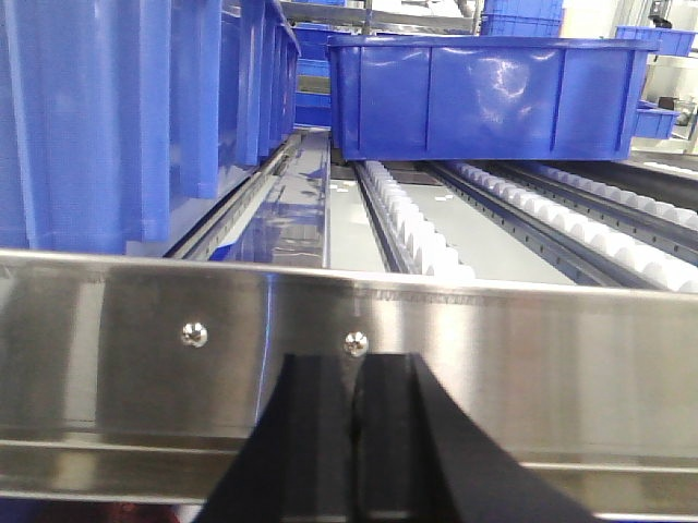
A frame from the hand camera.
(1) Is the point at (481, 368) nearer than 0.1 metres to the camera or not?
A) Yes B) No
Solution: B
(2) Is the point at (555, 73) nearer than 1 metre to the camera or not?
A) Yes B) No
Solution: A
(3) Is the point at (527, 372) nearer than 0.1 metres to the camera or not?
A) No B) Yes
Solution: A
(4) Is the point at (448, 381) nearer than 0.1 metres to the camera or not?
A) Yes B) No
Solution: B
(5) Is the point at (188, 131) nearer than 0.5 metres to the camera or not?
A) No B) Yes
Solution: B
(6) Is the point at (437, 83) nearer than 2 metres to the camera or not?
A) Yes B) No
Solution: A
